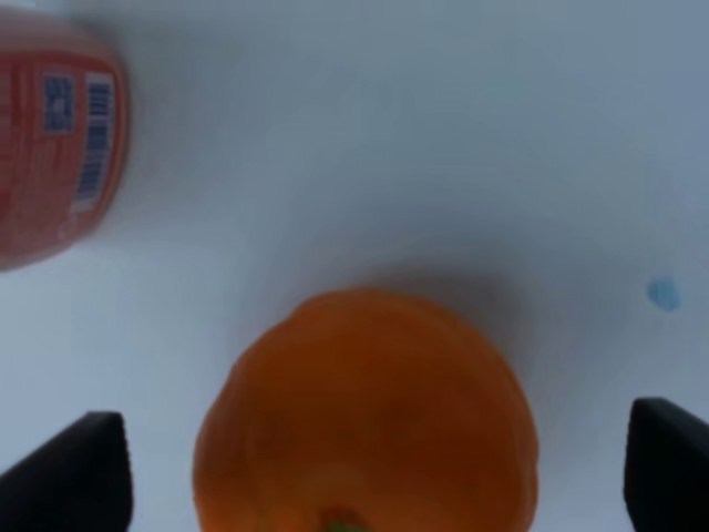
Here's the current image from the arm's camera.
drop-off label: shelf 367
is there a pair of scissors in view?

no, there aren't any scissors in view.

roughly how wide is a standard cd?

about 12 cm across

What distance is the orange at 366,410 from the camera at? I need it in millimetres.

The estimated depth of the orange at 366,410 from the camera is 122 mm.

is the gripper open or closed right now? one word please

open

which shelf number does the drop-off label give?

shelf 367

how far apart the orange at 366,410 and the spot at 55,133
I need it in millimetres.

The orange at 366,410 and the spot at 55,133 are 79 mm apart.

Estimate how far from the lens the spot at 55,133 is. I need it in millimetres.

Seen from the camera, the spot at 55,133 lies at a depth of 130 mm.

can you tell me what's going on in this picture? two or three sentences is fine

a round orange fruit with a bit of green on it sits on a pale, plain surface between two black gripper fingers. a red container with a barcode is partly visible in the upper left, and there's a small blue spot on the right. the whole picture is a bit blurry.

